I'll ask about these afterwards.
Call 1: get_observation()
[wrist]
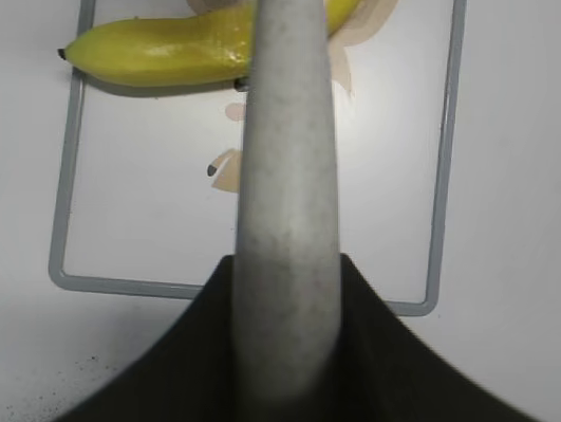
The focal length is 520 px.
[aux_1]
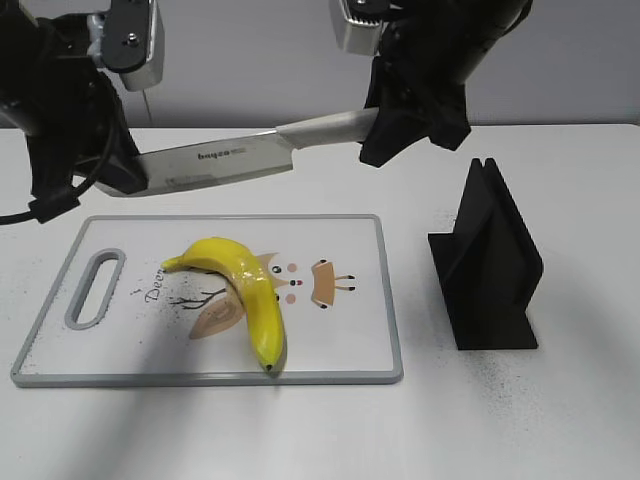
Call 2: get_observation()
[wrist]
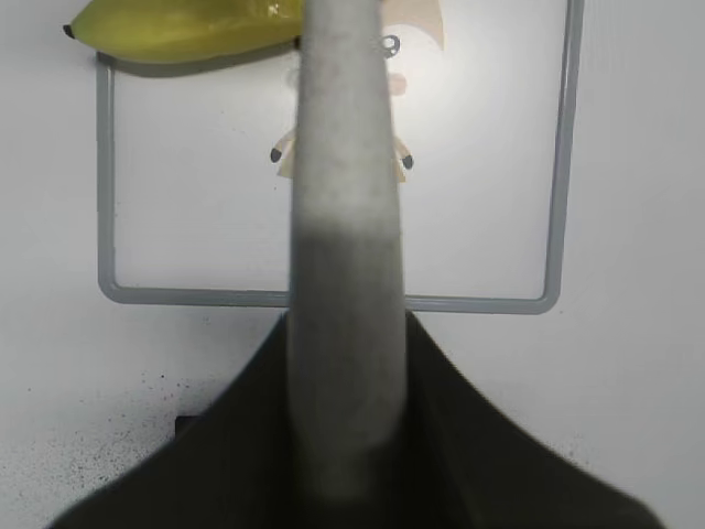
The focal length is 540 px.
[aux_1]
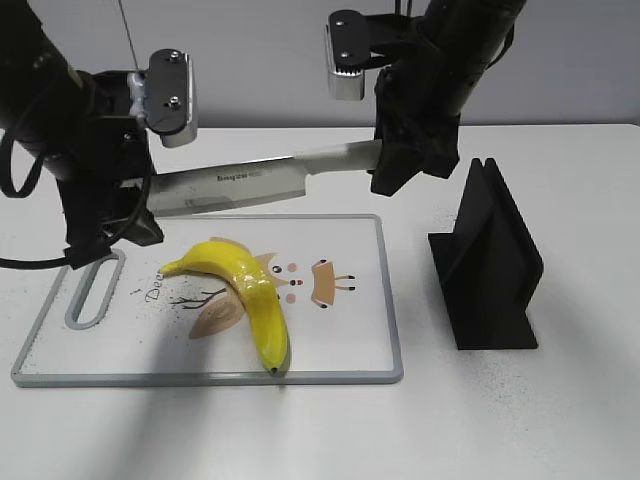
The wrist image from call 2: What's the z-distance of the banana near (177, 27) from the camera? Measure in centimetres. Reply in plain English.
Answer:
Roughly 21.3 cm from the viewpoint.
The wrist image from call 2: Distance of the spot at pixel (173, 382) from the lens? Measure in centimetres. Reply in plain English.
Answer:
Roughly 26.9 cm.
